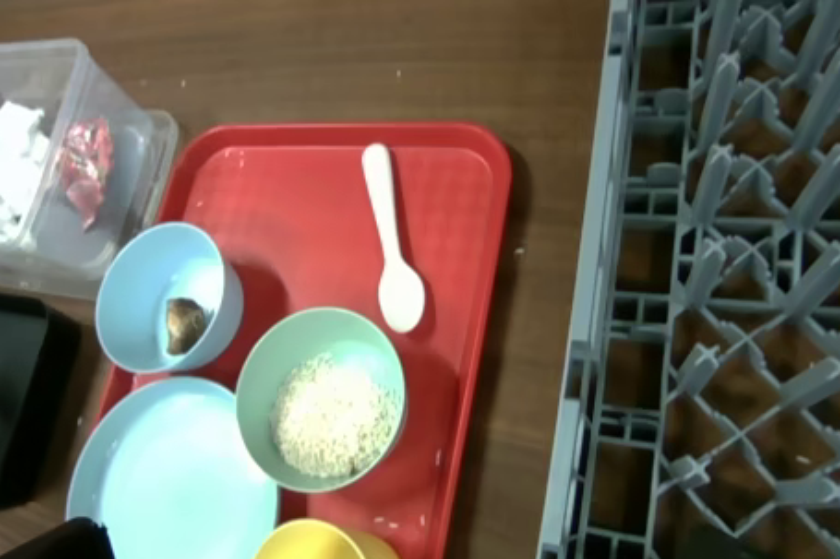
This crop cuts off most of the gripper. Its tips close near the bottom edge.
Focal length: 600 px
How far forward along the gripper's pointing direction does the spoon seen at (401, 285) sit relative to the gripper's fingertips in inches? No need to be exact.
Around 13 inches to go.
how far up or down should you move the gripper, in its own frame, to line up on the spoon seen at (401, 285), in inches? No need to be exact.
The gripper should go 3 inches down.
